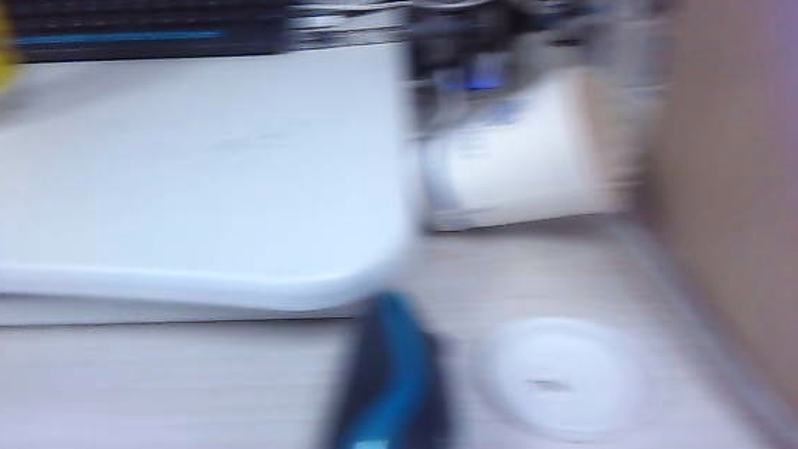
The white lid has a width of 6.7 cm.
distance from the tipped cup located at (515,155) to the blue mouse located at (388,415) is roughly 16.0 cm
